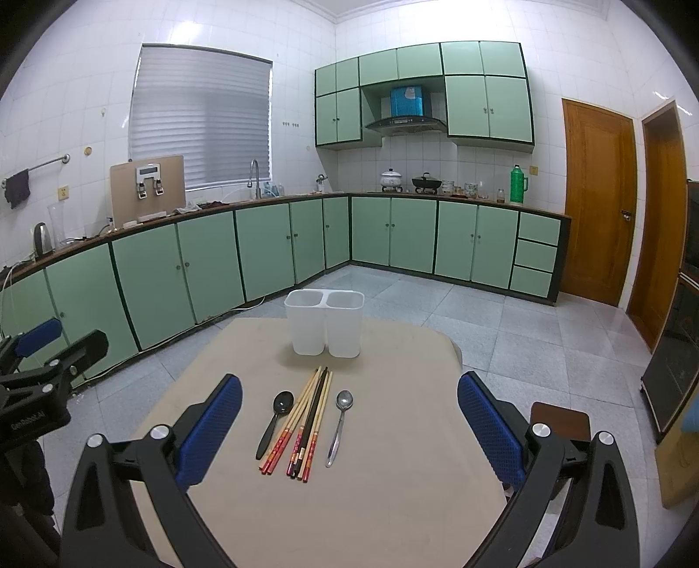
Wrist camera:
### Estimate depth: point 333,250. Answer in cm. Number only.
261.5

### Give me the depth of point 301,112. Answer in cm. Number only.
243.6

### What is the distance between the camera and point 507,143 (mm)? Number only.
1757

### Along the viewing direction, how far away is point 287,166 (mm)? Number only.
2527

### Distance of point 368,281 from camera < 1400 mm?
nope

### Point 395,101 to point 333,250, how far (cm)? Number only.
172.9

